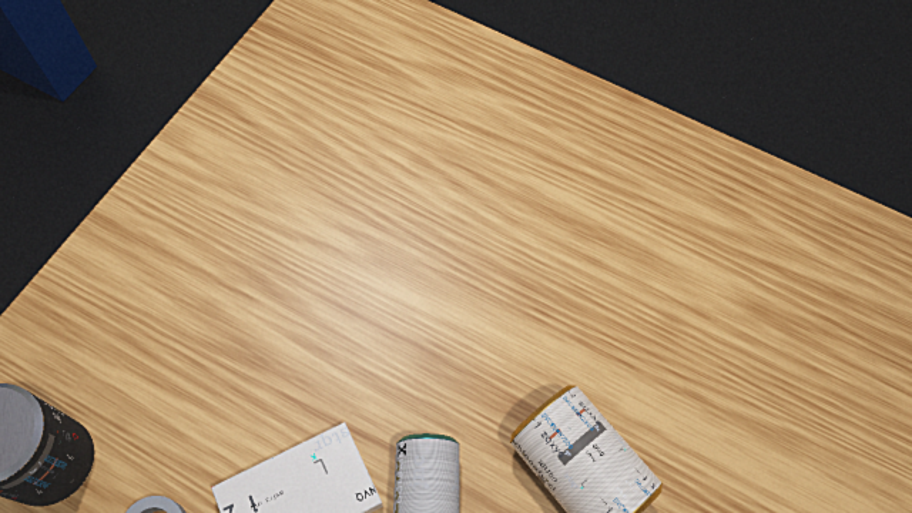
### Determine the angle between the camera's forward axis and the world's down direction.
26 degrees

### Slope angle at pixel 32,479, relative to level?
90 degrees

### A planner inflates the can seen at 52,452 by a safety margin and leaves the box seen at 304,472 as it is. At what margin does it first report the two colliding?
4.2 inches

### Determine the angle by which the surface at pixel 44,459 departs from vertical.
0 degrees

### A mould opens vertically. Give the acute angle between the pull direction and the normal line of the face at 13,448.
0 degrees

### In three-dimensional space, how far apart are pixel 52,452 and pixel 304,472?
7.4 inches

